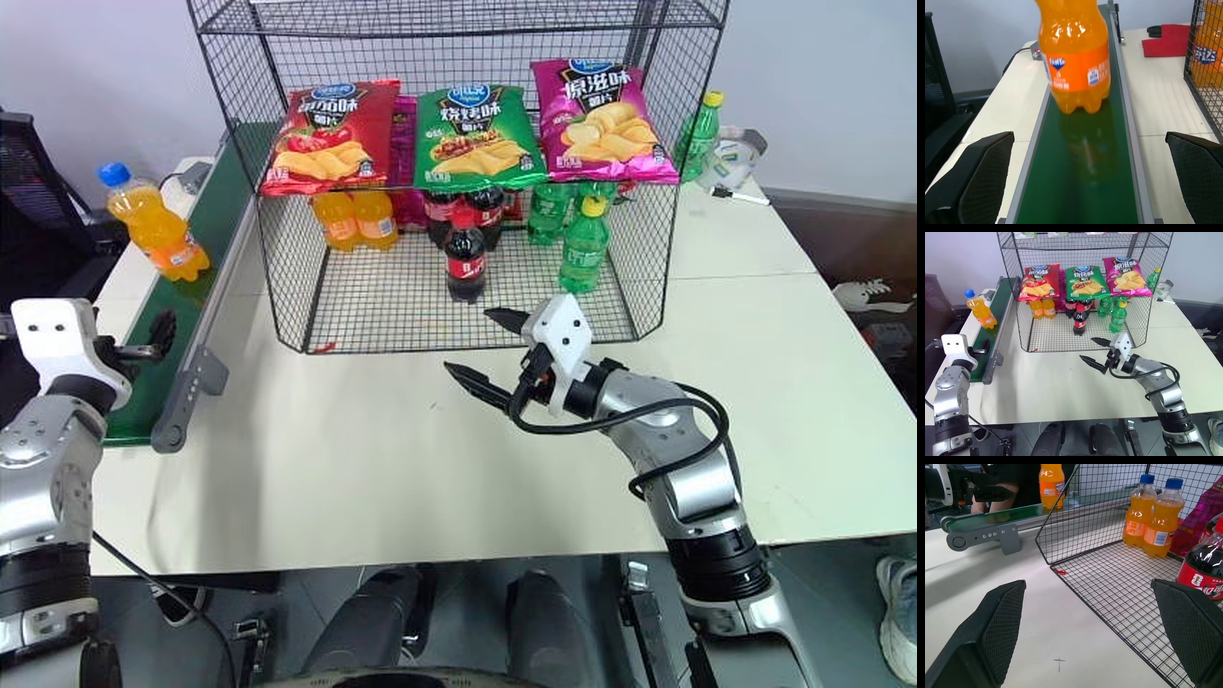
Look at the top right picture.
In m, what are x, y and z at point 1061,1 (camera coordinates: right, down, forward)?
(-0.010, -0.089, 0.185)

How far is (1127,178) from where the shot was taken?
0.156m

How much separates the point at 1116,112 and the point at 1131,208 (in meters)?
0.097

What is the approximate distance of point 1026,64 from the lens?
554 mm

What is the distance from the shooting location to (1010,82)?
496 millimetres

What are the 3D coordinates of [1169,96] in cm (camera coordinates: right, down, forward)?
(14.5, -2.3, 34.5)

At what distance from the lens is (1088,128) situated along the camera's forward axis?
20.4 cm

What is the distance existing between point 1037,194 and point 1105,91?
11.8 centimetres

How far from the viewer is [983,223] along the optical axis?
0.210ft

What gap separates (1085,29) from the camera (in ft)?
0.630

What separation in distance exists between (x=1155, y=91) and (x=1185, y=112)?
2.53 inches

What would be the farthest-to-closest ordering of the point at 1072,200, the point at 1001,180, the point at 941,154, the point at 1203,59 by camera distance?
the point at 941,154 → the point at 1203,59 → the point at 1072,200 → the point at 1001,180

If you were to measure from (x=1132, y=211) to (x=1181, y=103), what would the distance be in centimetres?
23.4

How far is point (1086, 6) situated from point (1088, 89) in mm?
71

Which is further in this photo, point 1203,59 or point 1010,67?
point 1010,67

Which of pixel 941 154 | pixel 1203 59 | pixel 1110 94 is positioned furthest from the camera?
pixel 941 154

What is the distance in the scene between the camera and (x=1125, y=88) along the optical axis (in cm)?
24.6

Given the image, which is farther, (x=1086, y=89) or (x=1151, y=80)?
(x=1151, y=80)

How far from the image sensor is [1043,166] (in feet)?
0.581

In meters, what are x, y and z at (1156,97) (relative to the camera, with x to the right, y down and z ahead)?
(0.127, -0.023, 0.349)

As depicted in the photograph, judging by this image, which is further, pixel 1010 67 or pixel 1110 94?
pixel 1010 67

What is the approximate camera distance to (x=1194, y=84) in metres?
0.353

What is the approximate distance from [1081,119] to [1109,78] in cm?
5.0
